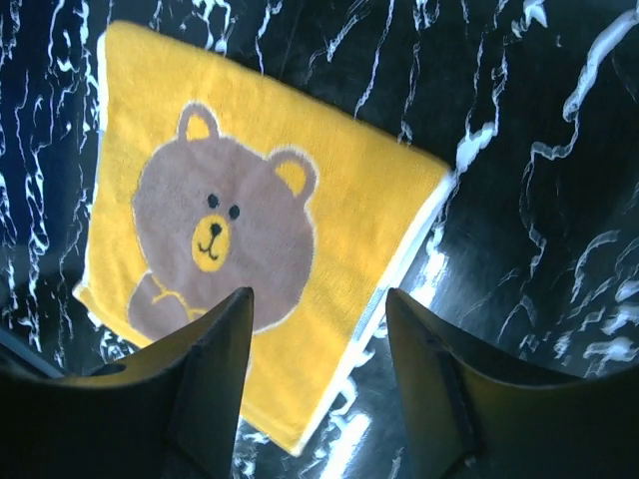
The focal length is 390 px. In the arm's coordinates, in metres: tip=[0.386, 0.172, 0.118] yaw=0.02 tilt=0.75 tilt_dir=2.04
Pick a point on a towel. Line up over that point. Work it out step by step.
Towel: pixel (236, 182)
Going straight down, the gripper lands at: (382, 242)
Offset right in the picture: about -0.101 m
Offset up in the picture: about 0.036 m
Picture right, in the arm's axes = (cos(yaw), sin(yaw)) = (cos(0.02), sin(0.02)) = (1.000, 0.020)
Picture up, in the arm's axes = (-sin(yaw), cos(yaw)) = (-0.020, 1.000)
Move = offset right * picture right + offset up * picture up = -0.101 * (1.000, 0.020) + 0.036 * (-0.020, 1.000) = (-0.102, 0.034) m
Goal = tip + move = (0.386, 0.172) + (-0.102, 0.034) = (0.284, 0.206) m
Distance to move = sqrt((-0.102)^2 + 0.034^2) = 0.108 m
Lined up already (within 0.02 m)? 0.108 >= 0.02, so no
